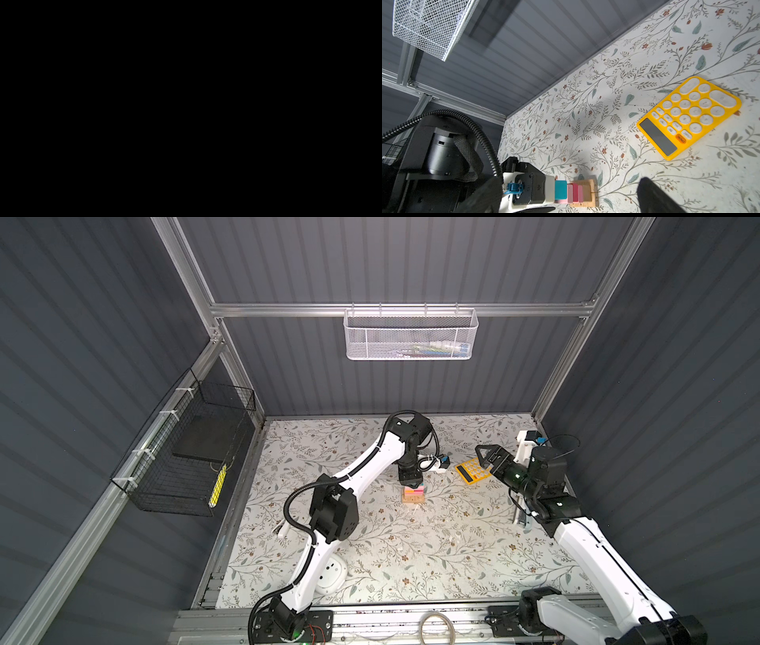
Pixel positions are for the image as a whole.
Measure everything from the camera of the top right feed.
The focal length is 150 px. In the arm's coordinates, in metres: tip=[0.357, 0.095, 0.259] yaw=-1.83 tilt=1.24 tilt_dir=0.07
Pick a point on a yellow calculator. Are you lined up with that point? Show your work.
Yellow calculator: pixel (688, 117)
Going straight down, the gripper lands at: (674, 204)
Offset right in the picture ≈ 0.070 m
Offset up in the picture ≈ 0.114 m
Picture right, in the arm's axes = (cos(yaw), sin(yaw)) = (cos(-1.83), sin(-1.83)) = (-0.256, -0.967)
Picture up, in the arm's axes = (-sin(yaw), cos(yaw)) = (0.967, -0.256)
Move = offset right · picture right + offset up · picture up = 0.070 · (-0.256, -0.967) + 0.114 · (0.967, -0.256) = (0.092, -0.097) m
Goal = tip + move = (0.357, 0.095) + (0.092, -0.097) = (0.449, -0.002) m
Distance to move = √(0.092² + (-0.097)²) = 0.134 m
Lined up (within 0.02 m)? 0.134 ≥ 0.02, so no
